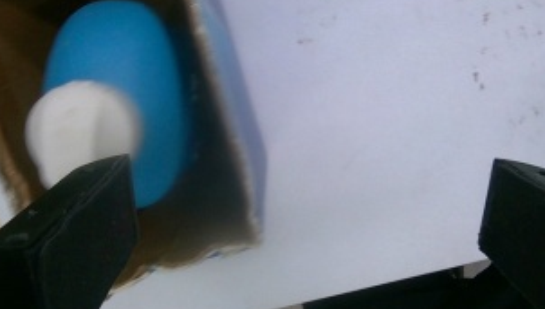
Query: The spot at pixel <240, 0> is how far from the camera? Roughly is fine. Say it as you would aloud.
Result: Thirty centimetres.
Query: Could you estimate how far the spot at pixel <403, 129> is from the camera? Roughly is fine. Say it as you would aloud.
Result: Thirty-two centimetres.
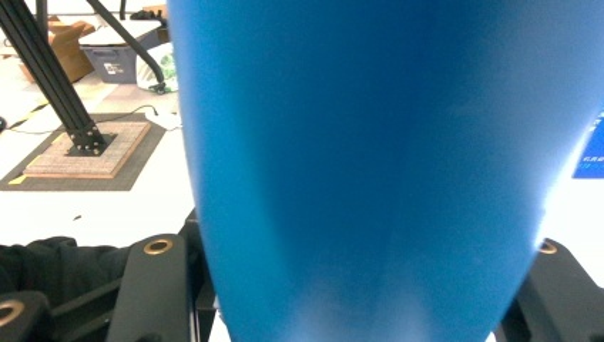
Query: The spot at pixel <137, 134> is how far from the camera? Roughly is fine. Say it as you would aloud.
Result: One hundred sixty-two centimetres.
Query: Could you estimate how far the spot at pixel <546, 124> is from the camera? Roughly is fine. Say it as you would aloud.
Result: Four centimetres.
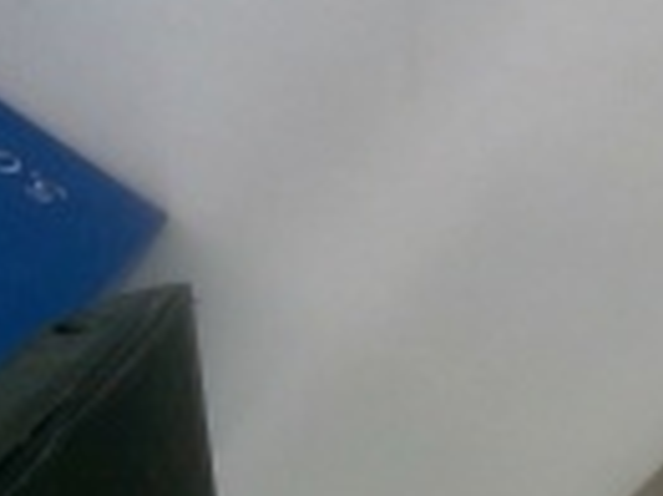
Query: The spot at pixel <640, 12> is how far from the camera? Roughly is fine. Say it as you would aloud.
Result: Twenty-five centimetres.
Query: Could you estimate how far the spot at pixel <584, 68> is from the camera? Roughly is fine. Say it as you would aloud.
Result: Twenty-five centimetres.
